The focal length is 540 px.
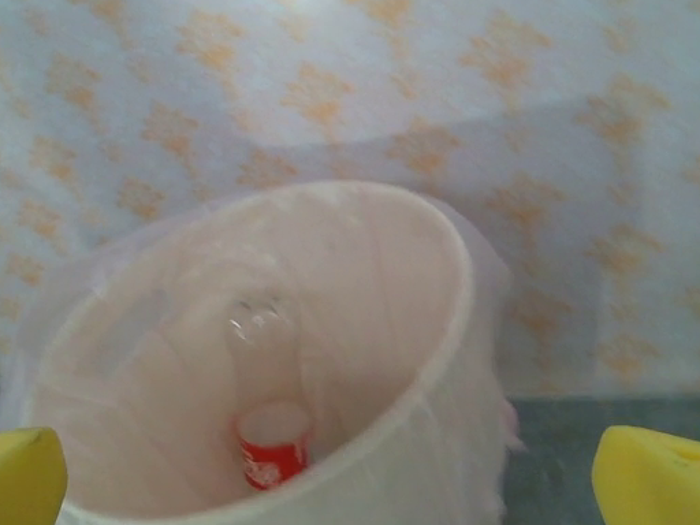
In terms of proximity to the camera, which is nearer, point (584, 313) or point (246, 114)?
point (246, 114)

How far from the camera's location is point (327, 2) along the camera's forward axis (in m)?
0.376

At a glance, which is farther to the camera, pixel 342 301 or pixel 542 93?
pixel 342 301

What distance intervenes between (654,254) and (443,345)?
11.98 inches

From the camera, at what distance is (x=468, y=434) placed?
230 millimetres

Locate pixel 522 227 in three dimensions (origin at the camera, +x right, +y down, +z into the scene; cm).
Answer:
(14.6, -3.0, 45.9)

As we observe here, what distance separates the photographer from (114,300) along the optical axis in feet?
1.208

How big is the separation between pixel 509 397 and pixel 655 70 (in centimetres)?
33.7

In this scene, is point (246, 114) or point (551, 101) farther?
point (246, 114)

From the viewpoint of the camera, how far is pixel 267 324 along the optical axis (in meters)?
0.431

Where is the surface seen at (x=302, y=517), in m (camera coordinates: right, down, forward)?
(-0.018, 0.095, 0.200)

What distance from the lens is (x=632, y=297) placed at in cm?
48.0

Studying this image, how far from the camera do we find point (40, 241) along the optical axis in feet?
1.940

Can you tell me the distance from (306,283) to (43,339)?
197 millimetres

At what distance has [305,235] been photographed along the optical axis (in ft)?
1.369

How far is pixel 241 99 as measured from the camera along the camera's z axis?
43.5 centimetres

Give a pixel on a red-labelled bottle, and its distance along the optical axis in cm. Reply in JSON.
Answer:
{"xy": [270, 440], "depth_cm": 43.7}

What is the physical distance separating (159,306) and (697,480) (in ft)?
1.225
